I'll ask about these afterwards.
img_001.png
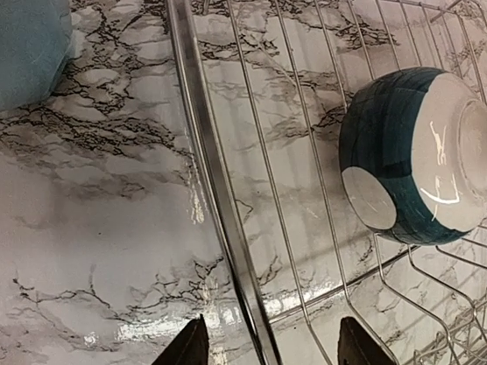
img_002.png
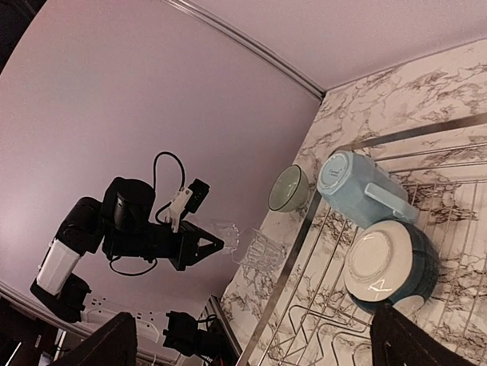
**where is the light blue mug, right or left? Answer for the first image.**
Left

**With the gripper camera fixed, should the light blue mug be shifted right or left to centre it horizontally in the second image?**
Left

